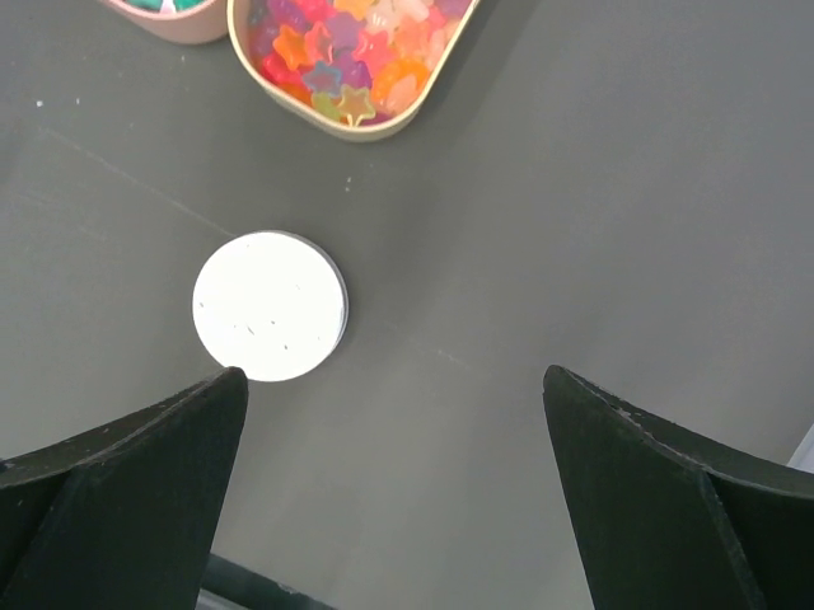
> What distance along the pointing axis separates the jaws from the beige tray seen at [289, 104]?
155 millimeters
> is the gripper right of the beige tray seen at [289, 104]
Yes or no?
yes
